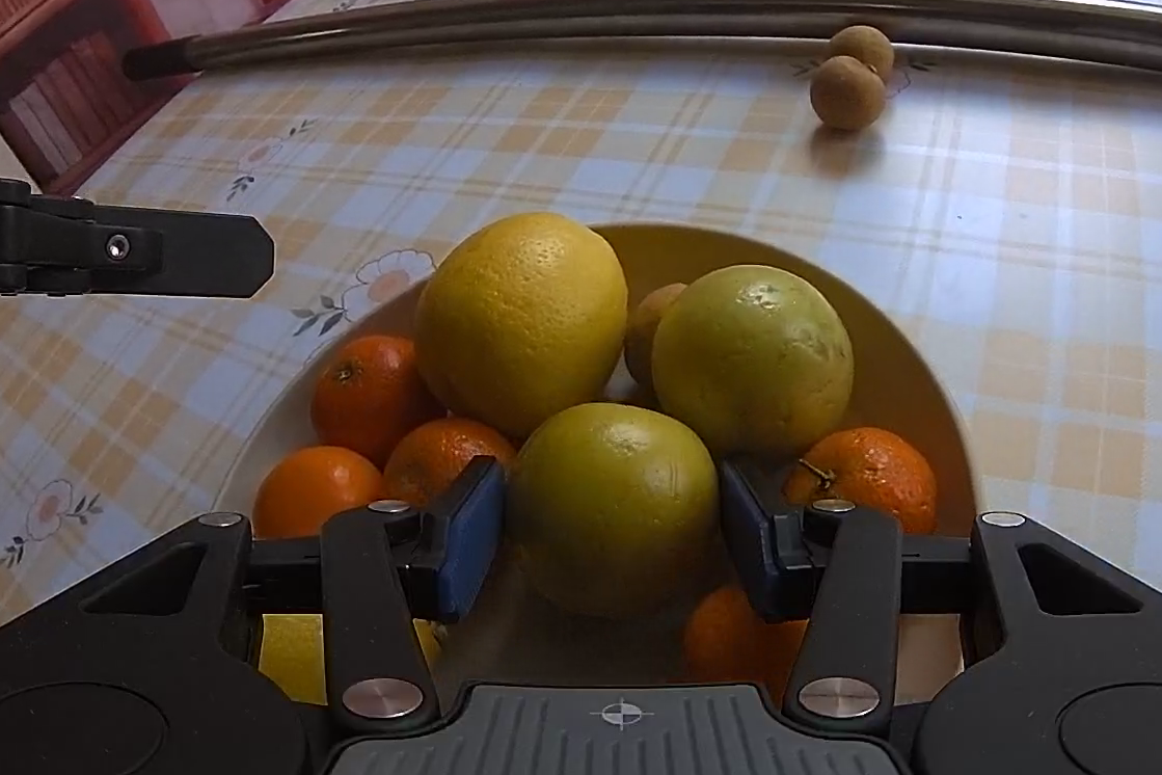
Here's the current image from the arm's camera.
### Sweeping sideways from the photo's centre, which direction gets you to the edge without ever passing the bowl at x=940, y=395, right or left?
Left.

### Would the large yellow citrus at x=524, y=322 need a longer hook than the yellow-green citrus at x=613, y=519 to pull it in to the camera?
Yes.

